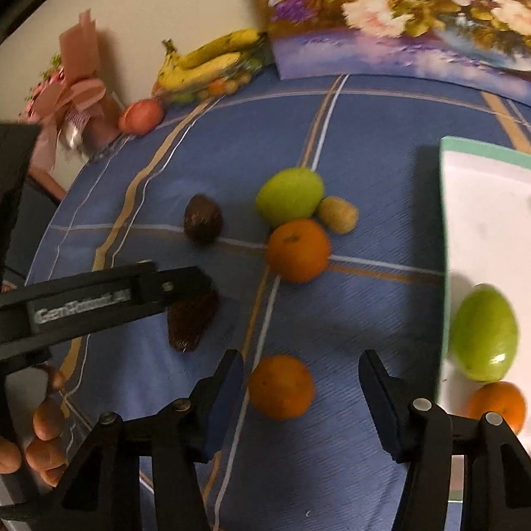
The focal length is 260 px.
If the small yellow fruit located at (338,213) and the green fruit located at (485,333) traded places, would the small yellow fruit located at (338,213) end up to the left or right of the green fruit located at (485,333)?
right

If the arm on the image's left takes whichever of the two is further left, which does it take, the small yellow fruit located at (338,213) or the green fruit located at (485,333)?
the small yellow fruit

